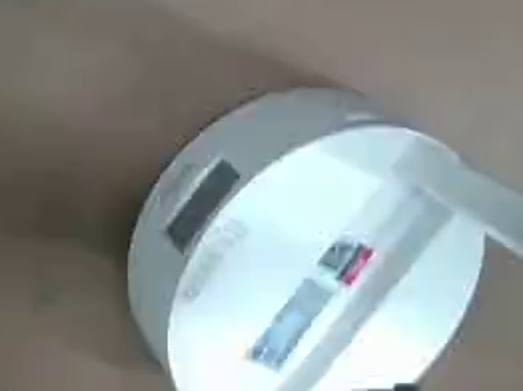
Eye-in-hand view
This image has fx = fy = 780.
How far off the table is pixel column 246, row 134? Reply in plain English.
Its height is 1.5 centimetres.

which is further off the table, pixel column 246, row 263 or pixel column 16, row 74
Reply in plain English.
Pixel column 246, row 263 is higher.

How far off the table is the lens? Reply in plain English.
It's 20.8 centimetres up.

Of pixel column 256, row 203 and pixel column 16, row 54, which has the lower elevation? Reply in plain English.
It's pixel column 16, row 54.

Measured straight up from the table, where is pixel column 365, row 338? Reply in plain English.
Its height is 3.6 centimetres.

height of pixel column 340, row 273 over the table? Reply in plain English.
Its height is 3.0 centimetres.

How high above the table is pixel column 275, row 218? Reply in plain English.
Its height is 3.6 centimetres.

